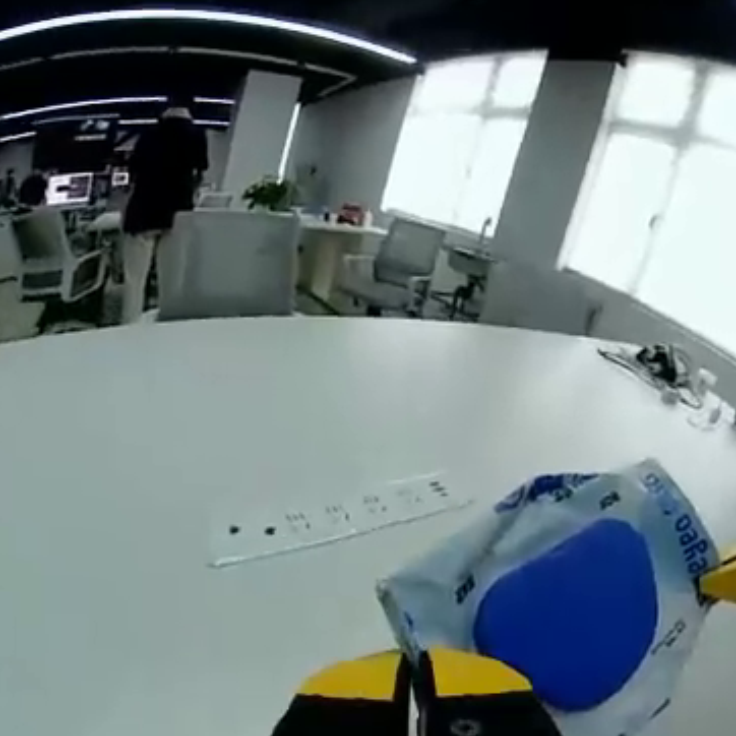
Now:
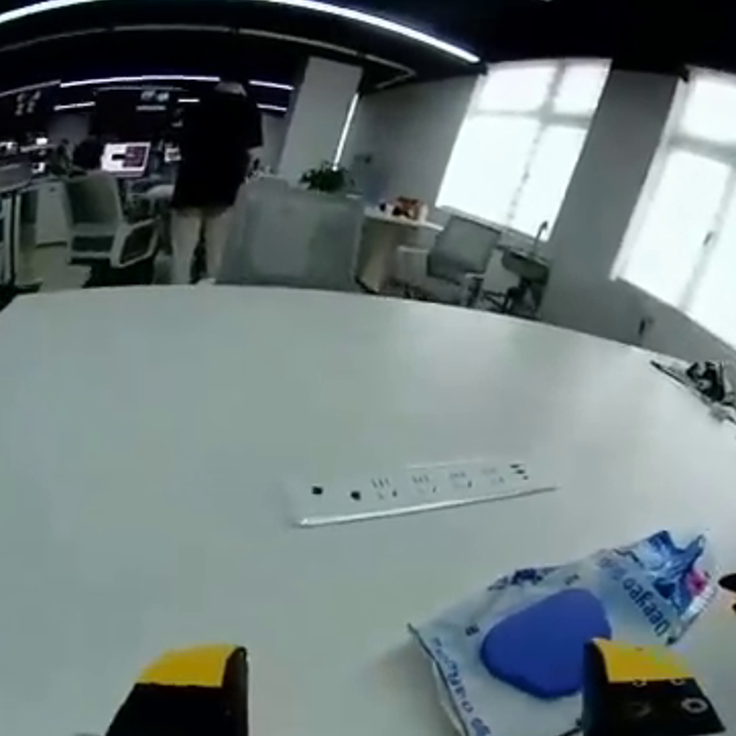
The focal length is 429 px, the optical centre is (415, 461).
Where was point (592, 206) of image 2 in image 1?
[535, 198]
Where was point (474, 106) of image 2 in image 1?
[414, 108]
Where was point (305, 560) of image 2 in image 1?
[229, 598]
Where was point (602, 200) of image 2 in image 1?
[545, 191]
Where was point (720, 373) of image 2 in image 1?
[671, 355]
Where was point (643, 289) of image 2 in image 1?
[590, 277]
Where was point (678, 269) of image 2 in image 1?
[624, 254]
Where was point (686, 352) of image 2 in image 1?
[636, 336]
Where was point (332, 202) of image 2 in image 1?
[272, 220]
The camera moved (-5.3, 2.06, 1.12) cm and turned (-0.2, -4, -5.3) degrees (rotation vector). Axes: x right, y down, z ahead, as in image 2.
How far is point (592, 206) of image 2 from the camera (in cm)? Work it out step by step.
In image 1: (535, 198)
Lens distortion: too large to triangulate
Depth ~ 239.5 cm
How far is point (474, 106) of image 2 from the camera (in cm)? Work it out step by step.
In image 1: (414, 108)
Lens distortion: too large to triangulate
Depth ~ 323.9 cm
